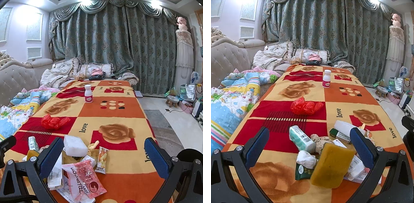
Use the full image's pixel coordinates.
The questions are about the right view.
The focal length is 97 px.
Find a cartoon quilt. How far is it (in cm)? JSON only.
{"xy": [231, 97], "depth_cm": 58.4}
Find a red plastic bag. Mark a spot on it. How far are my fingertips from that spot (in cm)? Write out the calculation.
Where the fingertips would meet: pixel (309, 127), depth: about 13.1 cm
Red plastic bag: pixel (305, 107), depth: about 34.1 cm
Forward = object depth - fingertip depth = 34.1 - 13.1 = 21.0 cm
Right of the fingertips: about -1.4 cm
Down from the fingertips: about -1.7 cm
Total distance = sqrt(forward^2 + right^2 + down^2) = sqrt(21.0^2 + (-1.4)^2 + (-1.7)^2) = 21.1 cm
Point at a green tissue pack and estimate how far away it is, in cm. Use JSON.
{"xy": [301, 139], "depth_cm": 21.1}
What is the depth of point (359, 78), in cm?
208.6
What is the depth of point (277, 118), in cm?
34.0
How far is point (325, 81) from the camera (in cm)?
56.5
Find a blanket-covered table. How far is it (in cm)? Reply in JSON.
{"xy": [348, 98], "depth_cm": 48.0}
